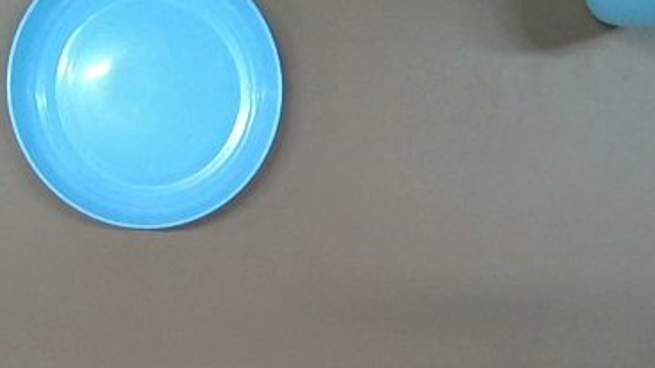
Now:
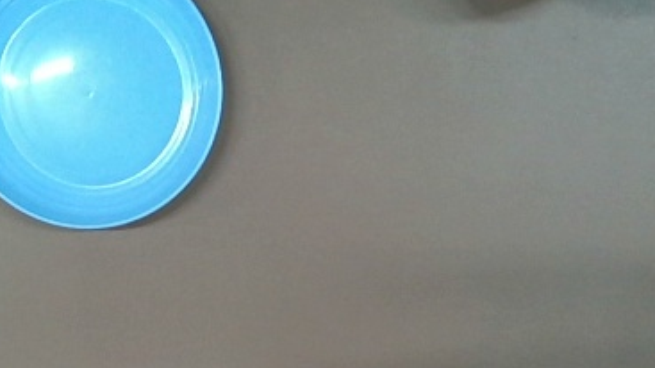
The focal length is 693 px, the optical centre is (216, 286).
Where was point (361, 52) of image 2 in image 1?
[418, 75]
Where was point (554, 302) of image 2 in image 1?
[584, 334]
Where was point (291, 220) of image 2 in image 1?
[336, 234]
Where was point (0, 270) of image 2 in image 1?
[42, 263]
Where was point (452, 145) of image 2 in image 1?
[499, 173]
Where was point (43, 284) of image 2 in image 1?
[84, 280]
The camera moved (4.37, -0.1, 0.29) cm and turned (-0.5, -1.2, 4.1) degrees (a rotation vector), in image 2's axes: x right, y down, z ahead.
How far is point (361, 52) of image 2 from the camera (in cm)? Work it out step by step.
Same point in image 1: (418, 75)
Lens distortion: small
Corrected for the turn = (418, 75) rotated by (0.5, 1.2, -4.1) degrees = (418, 52)
Disparity in x = 418 - 361 = 57 px
Pixels from centre = 418 - 216 = 202 px
Depth = (focal length * move right - pixels from centre * move ahead) / disparity = (693 * 4.37 - 202 * 0.29) / 57 = (3028.41 - 58.58) / 57 = 2969.83 / 57 = 52.1 cm
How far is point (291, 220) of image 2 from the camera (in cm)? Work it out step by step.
Same point in image 1: (336, 234)
Lens distortion: small
Corrected for the turn = (336, 234) rotated by (0.5, 1.2, -4.1) degrees = (347, 219)
Disparity in x = 347 - 291 = 56 px
Pixels from centre = 347 - 216 = 131 px
Depth = (focal length * move right - pixels from centre * move ahead) / disparity = (693 * 4.37 - 131 * 0.29) / 56 = (3028.41 - 37.99) / 56 = 2990.42 / 56 = 53.4 cm
